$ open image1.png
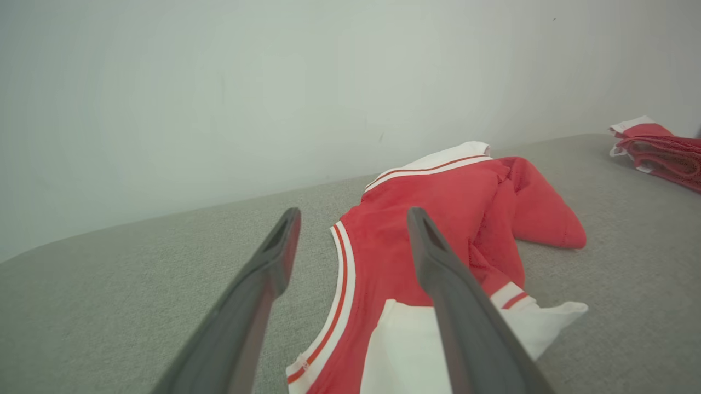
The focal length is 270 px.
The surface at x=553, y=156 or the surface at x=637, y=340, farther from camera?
The surface at x=553, y=156.
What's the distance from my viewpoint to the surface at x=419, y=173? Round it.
Approximately 0.29 m.
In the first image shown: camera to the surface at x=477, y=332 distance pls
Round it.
Approximately 0.06 m.
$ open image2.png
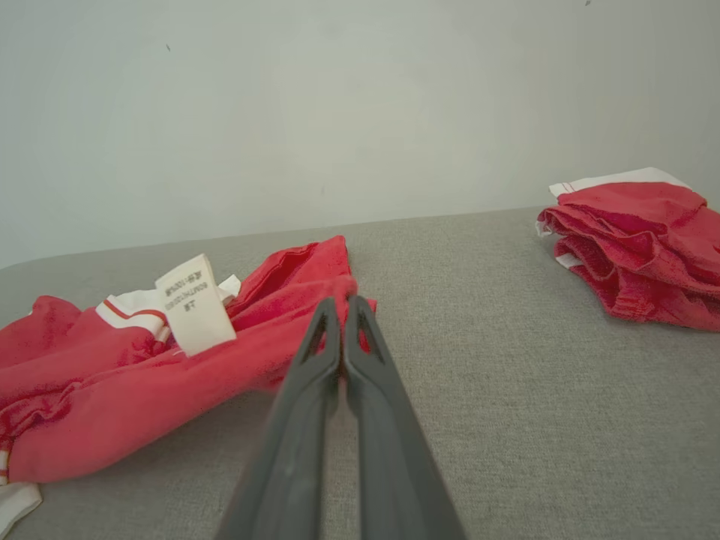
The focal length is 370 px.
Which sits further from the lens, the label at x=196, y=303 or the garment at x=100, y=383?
The garment.
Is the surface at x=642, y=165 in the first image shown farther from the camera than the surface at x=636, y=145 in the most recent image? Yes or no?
No.
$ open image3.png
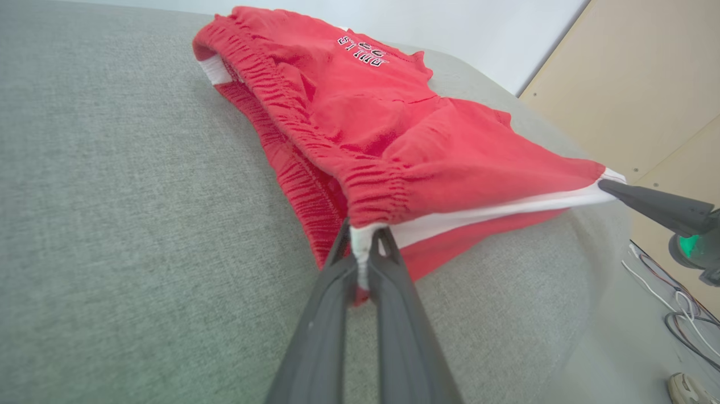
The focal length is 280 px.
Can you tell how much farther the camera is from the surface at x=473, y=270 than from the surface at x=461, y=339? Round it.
Approximately 0.04 m.
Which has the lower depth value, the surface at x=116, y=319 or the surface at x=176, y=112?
The surface at x=116, y=319.
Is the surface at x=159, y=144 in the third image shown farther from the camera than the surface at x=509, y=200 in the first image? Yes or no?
No.
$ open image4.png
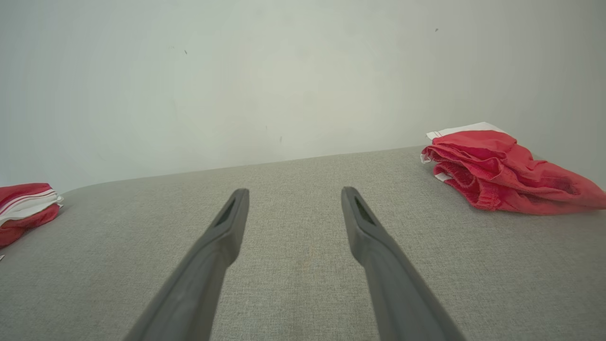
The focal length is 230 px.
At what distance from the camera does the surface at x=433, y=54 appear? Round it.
Approximately 0.50 m.
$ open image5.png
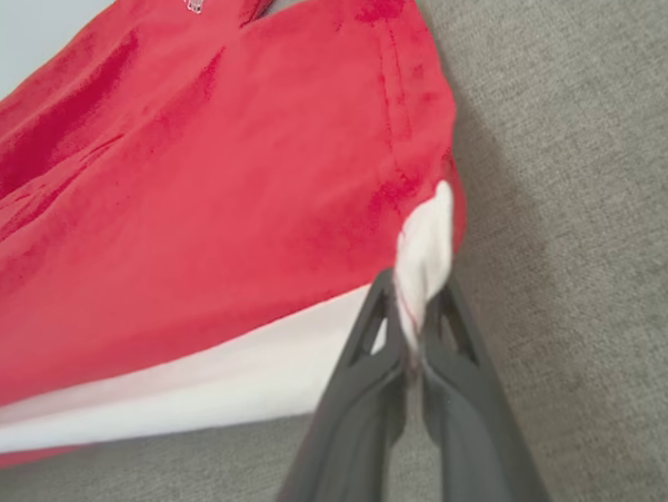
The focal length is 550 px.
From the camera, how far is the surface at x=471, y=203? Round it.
Approximately 0.15 m.
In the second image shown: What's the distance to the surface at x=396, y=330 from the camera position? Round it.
Approximately 0.26 m.
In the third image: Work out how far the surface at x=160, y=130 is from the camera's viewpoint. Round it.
Approximately 0.15 m.
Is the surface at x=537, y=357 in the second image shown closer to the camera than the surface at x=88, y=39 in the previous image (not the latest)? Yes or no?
Yes.
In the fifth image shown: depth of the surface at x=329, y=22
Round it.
Approximately 0.21 m.
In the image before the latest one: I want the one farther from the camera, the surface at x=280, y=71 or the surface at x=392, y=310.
The surface at x=280, y=71.
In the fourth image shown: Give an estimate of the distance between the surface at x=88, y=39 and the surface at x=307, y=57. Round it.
Approximately 0.55 m.
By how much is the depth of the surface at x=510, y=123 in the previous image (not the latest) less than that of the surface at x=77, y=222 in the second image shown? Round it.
0.17 m.
